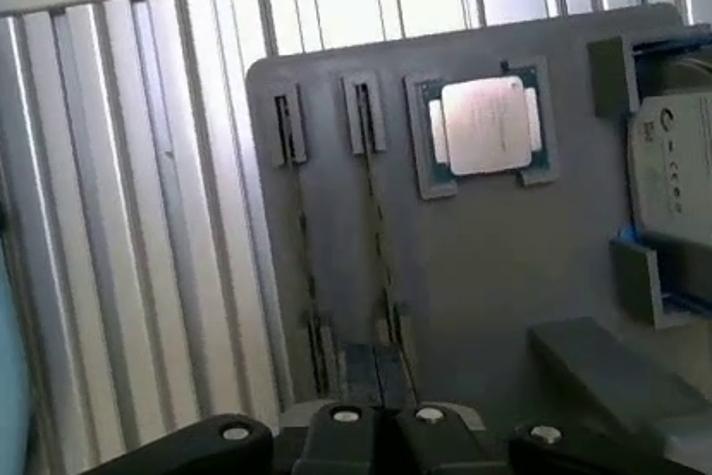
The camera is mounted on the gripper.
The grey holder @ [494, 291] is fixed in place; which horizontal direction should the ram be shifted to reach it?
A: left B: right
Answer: B: right
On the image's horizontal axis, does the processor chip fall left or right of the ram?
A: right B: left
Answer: A: right
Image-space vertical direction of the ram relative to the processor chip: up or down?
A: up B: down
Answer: B: down
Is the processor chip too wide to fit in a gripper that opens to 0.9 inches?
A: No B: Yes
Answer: B: Yes
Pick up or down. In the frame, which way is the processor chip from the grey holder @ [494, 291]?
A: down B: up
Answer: B: up
